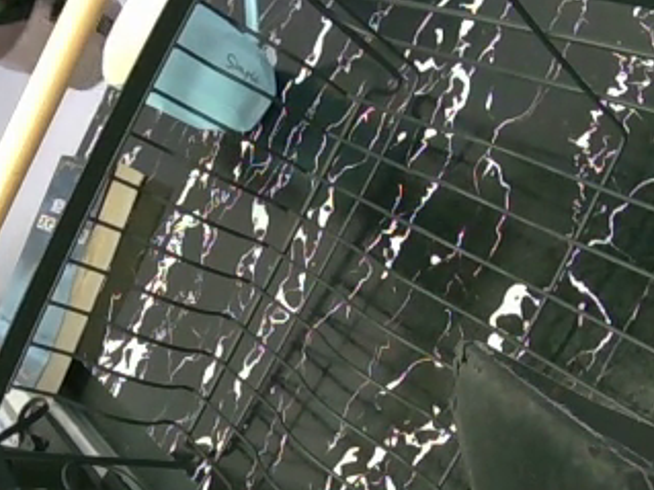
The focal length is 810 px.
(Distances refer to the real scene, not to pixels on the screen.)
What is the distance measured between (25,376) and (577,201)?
1.535ft

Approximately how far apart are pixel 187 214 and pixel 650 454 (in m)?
0.549

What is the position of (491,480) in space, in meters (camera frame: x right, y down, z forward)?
(0.025, 0.037, 0.130)

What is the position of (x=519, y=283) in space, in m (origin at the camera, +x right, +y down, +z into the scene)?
(0.094, 0.019, 0.412)

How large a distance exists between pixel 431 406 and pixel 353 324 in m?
0.075

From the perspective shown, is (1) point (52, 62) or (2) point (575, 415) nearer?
(2) point (575, 415)

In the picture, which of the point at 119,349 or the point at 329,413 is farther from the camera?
the point at 119,349

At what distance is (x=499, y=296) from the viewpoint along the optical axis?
1.370 ft

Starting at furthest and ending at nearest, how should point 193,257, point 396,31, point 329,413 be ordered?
point 193,257 → point 396,31 → point 329,413

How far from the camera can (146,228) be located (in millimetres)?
656

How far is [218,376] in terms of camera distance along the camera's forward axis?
53.5cm

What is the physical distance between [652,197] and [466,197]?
0.100 meters

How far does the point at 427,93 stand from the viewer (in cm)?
49.9

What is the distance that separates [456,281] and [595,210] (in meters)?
0.079

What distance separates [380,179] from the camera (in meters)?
0.501

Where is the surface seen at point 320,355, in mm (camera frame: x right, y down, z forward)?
(-5, 66, 483)

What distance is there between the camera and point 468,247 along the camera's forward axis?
0.441m

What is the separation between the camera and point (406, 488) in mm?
414

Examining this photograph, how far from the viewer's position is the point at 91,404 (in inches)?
24.62

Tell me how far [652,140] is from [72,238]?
0.972 feet

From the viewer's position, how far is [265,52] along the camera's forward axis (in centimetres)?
62.9

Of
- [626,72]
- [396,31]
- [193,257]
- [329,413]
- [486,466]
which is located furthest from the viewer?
[193,257]
